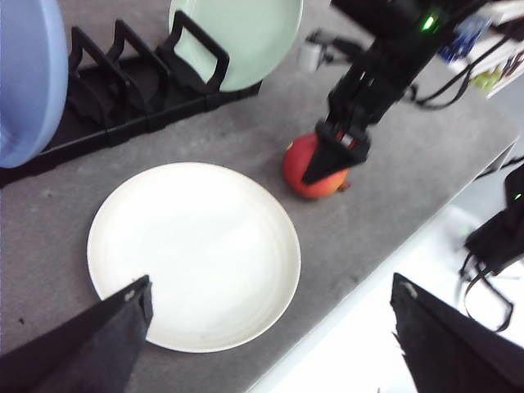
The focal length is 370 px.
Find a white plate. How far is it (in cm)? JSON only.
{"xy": [214, 241], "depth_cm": 39.6}
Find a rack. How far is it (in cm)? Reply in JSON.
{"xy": [120, 98], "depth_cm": 40.6}
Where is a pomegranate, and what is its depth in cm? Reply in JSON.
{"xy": [300, 151], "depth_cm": 44.5}
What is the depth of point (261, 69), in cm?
49.3
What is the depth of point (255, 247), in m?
0.406
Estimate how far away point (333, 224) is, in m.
0.470
